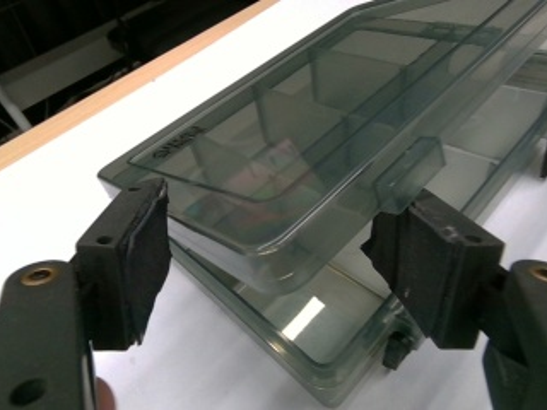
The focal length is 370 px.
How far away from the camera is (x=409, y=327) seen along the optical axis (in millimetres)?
110

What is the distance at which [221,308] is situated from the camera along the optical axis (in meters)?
0.161

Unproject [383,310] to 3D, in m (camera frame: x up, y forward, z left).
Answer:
(-0.029, 0.106, -0.030)

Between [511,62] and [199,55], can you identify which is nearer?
[511,62]

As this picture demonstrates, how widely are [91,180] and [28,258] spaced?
0.068m

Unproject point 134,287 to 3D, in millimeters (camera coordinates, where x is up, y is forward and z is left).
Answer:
(-17, 76, 29)

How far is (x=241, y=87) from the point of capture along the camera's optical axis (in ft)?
0.668

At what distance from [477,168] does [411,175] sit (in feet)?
0.212

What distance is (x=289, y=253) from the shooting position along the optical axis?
0.085 metres

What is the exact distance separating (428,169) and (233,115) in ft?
0.406

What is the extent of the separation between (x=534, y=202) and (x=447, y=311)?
126mm

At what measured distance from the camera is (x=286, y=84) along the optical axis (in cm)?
20.8

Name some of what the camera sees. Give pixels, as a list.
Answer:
- raised lid [329,110]

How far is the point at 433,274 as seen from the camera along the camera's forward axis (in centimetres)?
8.2

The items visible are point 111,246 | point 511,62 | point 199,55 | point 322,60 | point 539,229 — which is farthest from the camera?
point 199,55

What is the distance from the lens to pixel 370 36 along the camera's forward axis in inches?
8.92

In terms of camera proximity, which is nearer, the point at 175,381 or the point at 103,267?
the point at 103,267

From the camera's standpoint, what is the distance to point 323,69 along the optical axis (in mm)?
211
